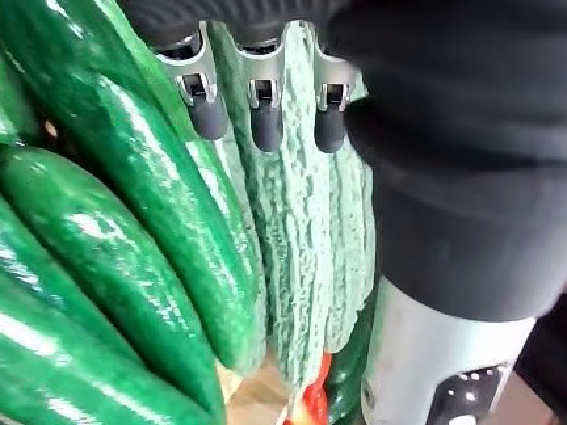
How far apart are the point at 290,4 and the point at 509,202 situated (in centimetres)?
5.2

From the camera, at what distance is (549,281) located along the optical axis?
6.2 cm

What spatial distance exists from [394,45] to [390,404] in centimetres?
8.3

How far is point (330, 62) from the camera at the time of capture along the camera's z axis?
0.120 metres

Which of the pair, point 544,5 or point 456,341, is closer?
point 544,5

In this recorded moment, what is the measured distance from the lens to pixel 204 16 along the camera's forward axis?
93 millimetres

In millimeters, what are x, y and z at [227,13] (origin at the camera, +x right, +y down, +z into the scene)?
(-11, -42, 89)

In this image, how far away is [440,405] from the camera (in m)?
0.085

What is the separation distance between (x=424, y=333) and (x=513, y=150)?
0.043 m

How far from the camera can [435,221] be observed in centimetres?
5.9

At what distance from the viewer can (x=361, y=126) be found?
0.218 feet

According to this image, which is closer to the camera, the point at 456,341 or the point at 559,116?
the point at 559,116

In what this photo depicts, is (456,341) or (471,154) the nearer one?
(471,154)

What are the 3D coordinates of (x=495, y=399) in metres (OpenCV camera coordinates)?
(0.048, 0.042, 0.084)

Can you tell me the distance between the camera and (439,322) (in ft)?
0.241

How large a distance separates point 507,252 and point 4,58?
10.5 centimetres

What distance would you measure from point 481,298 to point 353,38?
0.046 metres

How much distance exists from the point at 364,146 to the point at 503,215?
24 mm

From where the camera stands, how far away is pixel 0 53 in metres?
0.090

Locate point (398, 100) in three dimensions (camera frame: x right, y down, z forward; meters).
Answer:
(0.016, -0.015, 0.054)

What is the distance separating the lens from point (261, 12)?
0.082m
